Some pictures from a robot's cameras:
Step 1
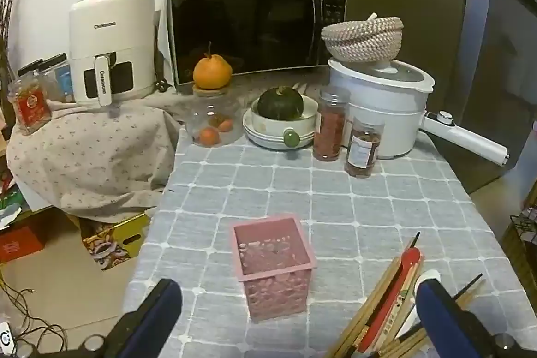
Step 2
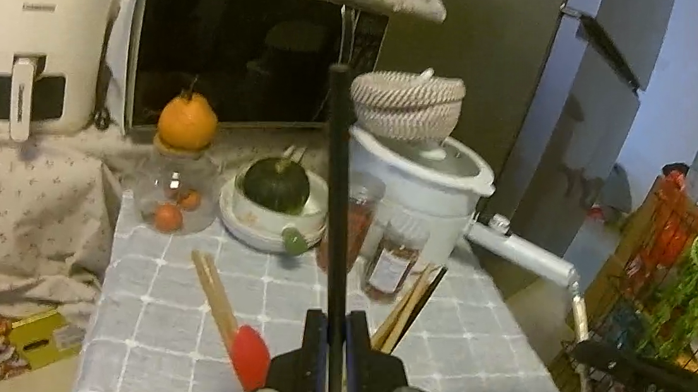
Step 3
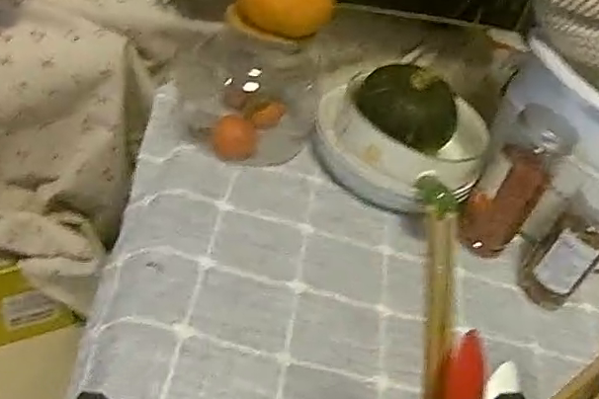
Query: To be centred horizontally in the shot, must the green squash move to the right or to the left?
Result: Left.
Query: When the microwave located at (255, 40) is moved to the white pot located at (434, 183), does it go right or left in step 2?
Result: Right.
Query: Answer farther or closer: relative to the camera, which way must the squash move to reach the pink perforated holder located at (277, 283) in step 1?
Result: Closer.
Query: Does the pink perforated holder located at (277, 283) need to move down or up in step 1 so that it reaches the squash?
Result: Up.
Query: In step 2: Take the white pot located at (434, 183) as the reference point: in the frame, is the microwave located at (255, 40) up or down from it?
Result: Up.
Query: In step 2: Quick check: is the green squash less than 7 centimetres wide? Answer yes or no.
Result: No.
